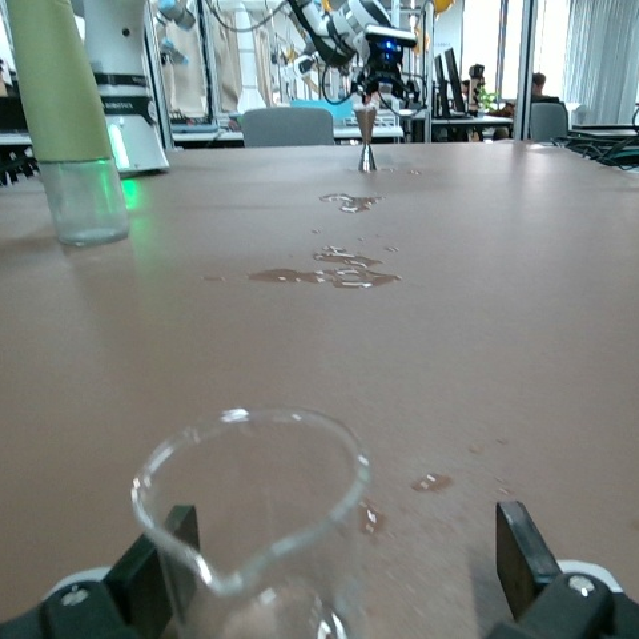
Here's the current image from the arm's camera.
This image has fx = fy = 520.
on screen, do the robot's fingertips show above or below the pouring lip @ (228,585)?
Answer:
Above.
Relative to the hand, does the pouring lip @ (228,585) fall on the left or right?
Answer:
Left.
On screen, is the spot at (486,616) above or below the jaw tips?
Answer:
Below.
